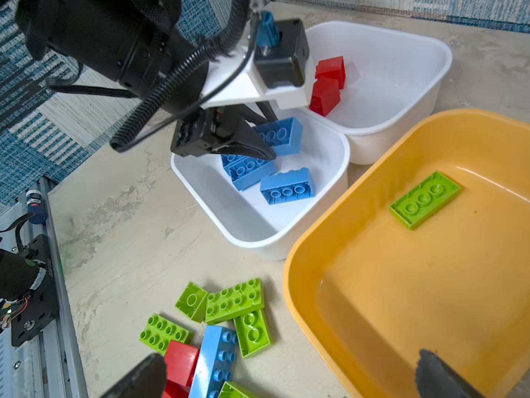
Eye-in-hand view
Scanning the image from left to right, is the green brick at 436,191 passed before the blue brick at 217,355?
No

When the blue brick at 217,355 and the green brick at 436,191 are slid together sideways, which edge of the blue brick at 217,355 makes contact, right or left?
Right

Suppose I mirror this picture across its vertical axis. Would the white tub at 398,65 then appear on the right or left?
Left

If the camera turned toward the yellow-orange plastic tub at 472,287 and badly overshot, from which edge of the view would the yellow-orange plastic tub at 472,287 leave, left or right?
Left

